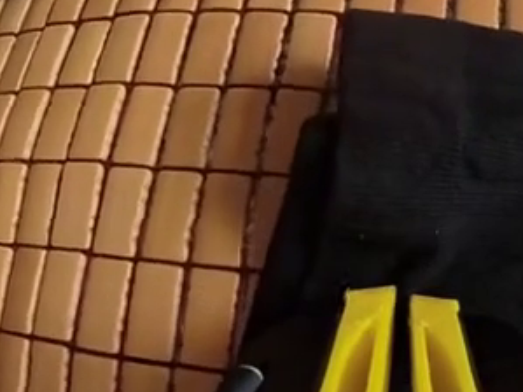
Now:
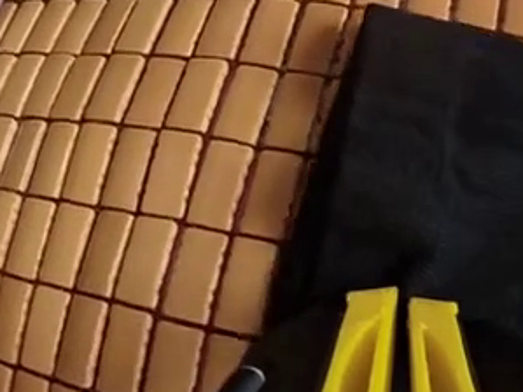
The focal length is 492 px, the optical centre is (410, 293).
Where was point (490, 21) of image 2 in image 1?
[396, 6]
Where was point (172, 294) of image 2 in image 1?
[87, 327]
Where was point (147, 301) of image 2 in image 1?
[66, 336]
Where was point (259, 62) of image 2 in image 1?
[156, 80]
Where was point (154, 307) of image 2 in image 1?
[72, 341]
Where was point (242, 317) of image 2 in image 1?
[152, 345]
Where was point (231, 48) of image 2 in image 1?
[128, 70]
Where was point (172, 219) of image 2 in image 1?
[81, 252]
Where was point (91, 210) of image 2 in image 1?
[11, 250]
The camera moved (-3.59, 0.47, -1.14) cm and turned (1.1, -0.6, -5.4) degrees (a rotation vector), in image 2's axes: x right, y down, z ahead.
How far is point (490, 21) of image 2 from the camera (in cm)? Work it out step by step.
In image 1: (396, 6)
Lens distortion: too large to triangulate
Estimated depth ≈ 22.8 cm
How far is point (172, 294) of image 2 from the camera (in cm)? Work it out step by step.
In image 1: (87, 327)
Lens distortion: too large to triangulate
Estimated depth ≈ 20.0 cm
